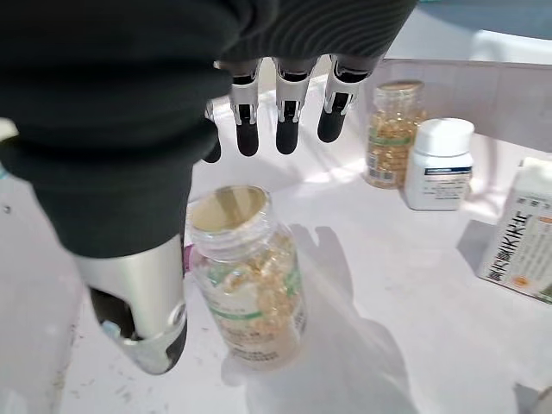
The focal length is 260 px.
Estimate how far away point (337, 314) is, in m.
0.173
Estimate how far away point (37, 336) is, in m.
0.173
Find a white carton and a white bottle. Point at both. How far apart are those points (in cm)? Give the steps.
White carton: pixel (521, 237), depth ≈ 14.2 cm
White bottle: pixel (441, 165), depth ≈ 20.7 cm
Difference across the image ≈ 5.0 cm
Depth difference = 20.7 - 14.2 = 6.5 cm
Total distance = √(difference across the image² + depth difference²) = √(5.0² + 6.5²) = 8.2 cm
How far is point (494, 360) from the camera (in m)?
0.135
